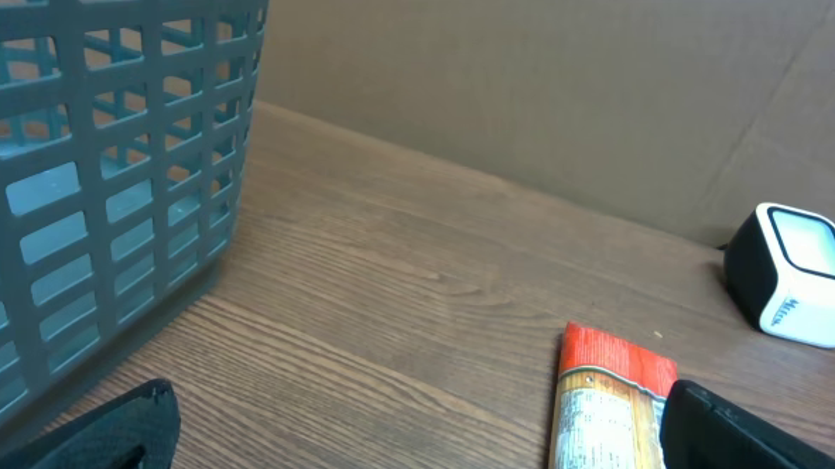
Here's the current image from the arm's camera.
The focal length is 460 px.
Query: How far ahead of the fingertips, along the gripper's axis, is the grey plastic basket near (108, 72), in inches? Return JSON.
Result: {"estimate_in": 4.3}
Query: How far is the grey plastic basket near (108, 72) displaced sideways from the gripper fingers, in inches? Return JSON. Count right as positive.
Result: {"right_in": -4.5}
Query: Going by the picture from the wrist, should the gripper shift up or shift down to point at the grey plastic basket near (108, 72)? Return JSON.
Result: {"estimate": "up"}
